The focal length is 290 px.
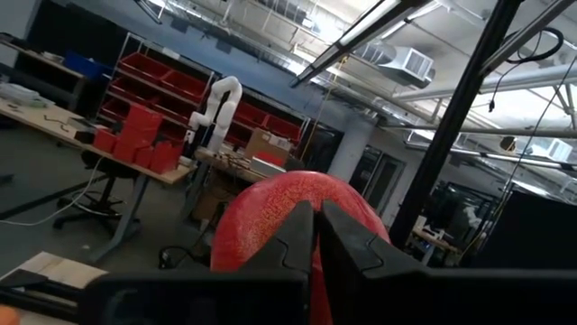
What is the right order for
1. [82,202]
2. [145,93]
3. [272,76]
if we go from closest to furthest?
[82,202]
[145,93]
[272,76]

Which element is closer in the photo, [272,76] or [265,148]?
[265,148]

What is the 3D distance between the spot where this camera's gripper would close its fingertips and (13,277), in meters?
0.812

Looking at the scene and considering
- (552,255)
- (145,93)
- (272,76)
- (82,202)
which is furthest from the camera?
(272,76)

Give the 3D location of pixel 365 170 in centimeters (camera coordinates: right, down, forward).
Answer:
(145.3, 9.0, 567.5)

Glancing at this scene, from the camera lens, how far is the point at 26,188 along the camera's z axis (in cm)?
281.1

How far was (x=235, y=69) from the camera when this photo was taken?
5.255 m

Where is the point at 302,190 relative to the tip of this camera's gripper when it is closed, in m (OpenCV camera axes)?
(-0.006, -0.009, 0.006)

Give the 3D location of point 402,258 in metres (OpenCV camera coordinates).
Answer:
(0.024, 0.020, 0.063)

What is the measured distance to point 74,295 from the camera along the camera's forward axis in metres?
0.638

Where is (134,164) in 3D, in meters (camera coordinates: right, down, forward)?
(-1.170, -0.006, 2.178)

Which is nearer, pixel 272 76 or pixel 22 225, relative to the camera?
pixel 22 225

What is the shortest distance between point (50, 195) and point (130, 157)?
1428mm

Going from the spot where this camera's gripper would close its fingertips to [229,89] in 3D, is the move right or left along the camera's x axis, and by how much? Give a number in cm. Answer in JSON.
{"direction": "left", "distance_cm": 50.9}

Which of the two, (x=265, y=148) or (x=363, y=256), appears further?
(x=265, y=148)

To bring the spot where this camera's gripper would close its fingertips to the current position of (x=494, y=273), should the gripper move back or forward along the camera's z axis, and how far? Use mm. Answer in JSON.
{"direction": "back", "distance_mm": 74}

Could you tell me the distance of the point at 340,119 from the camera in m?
5.665

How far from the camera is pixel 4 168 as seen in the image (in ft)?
9.792

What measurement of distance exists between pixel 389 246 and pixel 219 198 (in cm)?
267.1

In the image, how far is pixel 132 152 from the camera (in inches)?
85.43

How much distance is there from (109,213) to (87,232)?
277mm

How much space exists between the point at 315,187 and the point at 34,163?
14.443 feet

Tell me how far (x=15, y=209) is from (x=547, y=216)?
174.35 inches

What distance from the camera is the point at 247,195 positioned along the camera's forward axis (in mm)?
117

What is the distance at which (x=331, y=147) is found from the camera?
5681 millimetres

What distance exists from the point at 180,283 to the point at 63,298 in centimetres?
80.6

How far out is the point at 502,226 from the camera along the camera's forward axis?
2.607 meters
